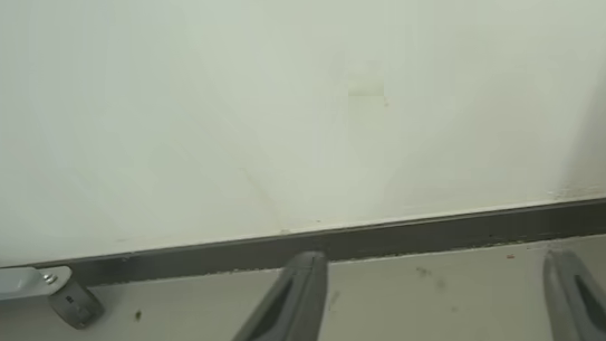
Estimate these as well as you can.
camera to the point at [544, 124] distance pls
18.6 inches
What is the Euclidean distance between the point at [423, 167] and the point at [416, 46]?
5.0 inches
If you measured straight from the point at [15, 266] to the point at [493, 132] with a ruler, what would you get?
26.8 inches
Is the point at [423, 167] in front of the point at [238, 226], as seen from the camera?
Yes
